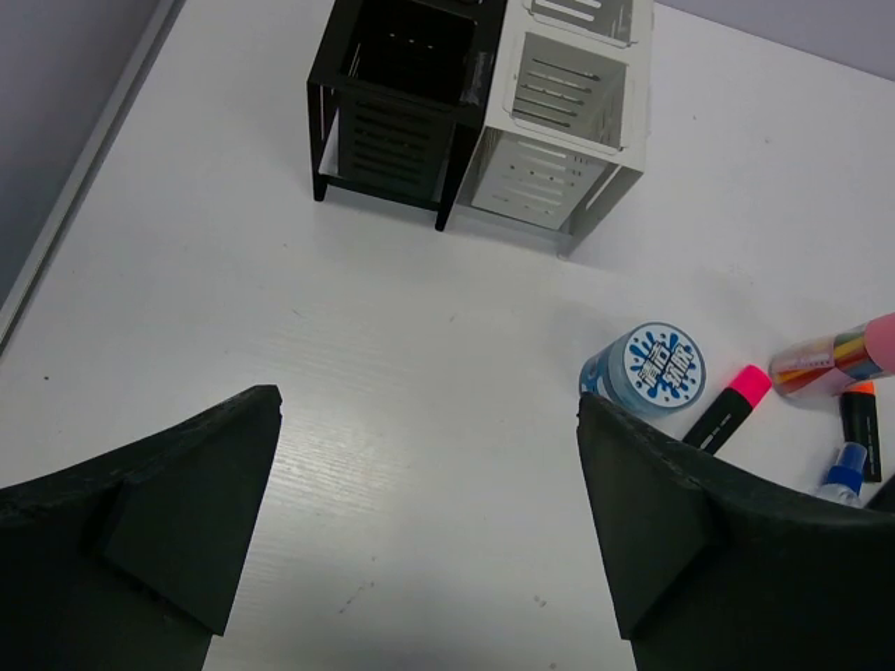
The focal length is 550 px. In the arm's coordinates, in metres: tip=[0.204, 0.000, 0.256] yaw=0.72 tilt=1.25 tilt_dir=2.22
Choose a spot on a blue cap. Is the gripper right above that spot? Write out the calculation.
Blue cap: pixel (846, 474)
Going straight down, the gripper lands at: (367, 487)
Gap right in the picture ≈ 0.367 m
Gap up in the picture ≈ 0.016 m
Picture right, in the arm's axes = (cos(yaw), sin(yaw)) = (cos(0.72), sin(0.72)) = (0.752, 0.659)
Picture up, in the arm's axes = (-sin(yaw), cos(yaw)) = (-0.659, 0.752)
Move = gap right * picture right + gap up * picture up = 0.367 * (0.752, 0.659) + 0.016 * (-0.659, 0.752) = (0.265, 0.254) m
Target = tip + move = (0.204, 0.000) + (0.265, 0.254) = (0.469, 0.254) m
Length of the move = sqrt(0.265^2 + 0.254^2) = 0.367 m
Lined up (within 0.02 m)? 0.367 >= 0.02, so no
